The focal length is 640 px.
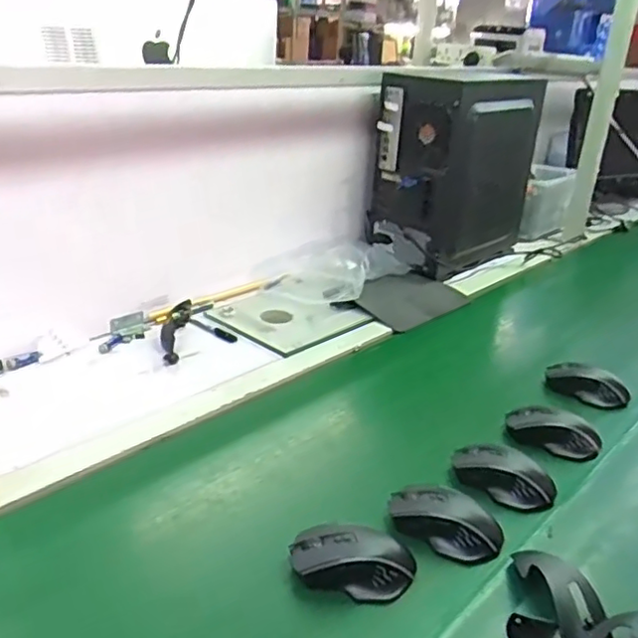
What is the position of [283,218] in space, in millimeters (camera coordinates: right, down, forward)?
(-68, -194, 1228)

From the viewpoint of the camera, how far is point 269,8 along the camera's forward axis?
132.5cm

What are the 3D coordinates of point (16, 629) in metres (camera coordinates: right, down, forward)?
(-0.280, 0.287, 0.589)

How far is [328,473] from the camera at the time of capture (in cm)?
73.4

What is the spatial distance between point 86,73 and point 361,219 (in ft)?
2.077

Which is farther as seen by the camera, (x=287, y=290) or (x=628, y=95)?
(x=628, y=95)

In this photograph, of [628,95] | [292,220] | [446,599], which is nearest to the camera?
[446,599]

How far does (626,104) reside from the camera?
2.157m

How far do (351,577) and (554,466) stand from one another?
348 mm

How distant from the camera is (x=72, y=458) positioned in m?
0.732

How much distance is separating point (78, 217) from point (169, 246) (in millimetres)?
169

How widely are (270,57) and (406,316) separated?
2.187 ft

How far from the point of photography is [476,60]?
170.4cm

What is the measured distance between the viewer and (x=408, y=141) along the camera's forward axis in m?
1.252

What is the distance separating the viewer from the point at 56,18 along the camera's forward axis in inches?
39.47

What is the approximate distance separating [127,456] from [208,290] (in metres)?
0.441

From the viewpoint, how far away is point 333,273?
118.1 cm

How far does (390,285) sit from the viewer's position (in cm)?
119.7

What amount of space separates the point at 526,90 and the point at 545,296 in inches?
18.76

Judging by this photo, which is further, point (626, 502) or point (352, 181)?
point (352, 181)

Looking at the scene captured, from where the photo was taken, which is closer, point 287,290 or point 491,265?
point 287,290

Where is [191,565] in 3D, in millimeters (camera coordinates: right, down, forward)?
(-127, 245, 633)

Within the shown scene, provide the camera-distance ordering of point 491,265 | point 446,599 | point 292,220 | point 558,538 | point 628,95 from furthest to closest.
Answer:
point 628,95
point 491,265
point 292,220
point 558,538
point 446,599
